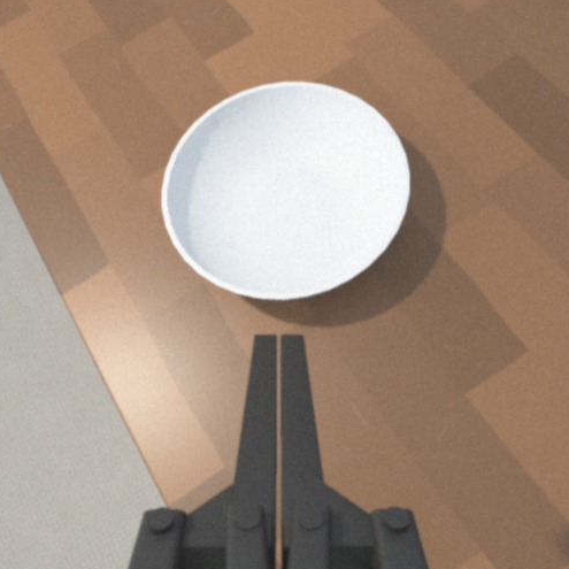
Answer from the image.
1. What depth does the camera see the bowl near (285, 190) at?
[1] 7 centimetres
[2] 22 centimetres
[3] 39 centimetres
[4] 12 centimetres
3
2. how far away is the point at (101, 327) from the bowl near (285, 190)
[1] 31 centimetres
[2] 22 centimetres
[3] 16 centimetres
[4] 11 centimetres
3
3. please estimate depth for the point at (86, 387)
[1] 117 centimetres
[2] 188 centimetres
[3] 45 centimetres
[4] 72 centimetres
1
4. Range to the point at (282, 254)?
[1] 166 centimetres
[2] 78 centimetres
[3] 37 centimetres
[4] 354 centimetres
3
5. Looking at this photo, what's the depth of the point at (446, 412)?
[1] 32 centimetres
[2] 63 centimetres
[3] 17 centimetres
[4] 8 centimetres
1
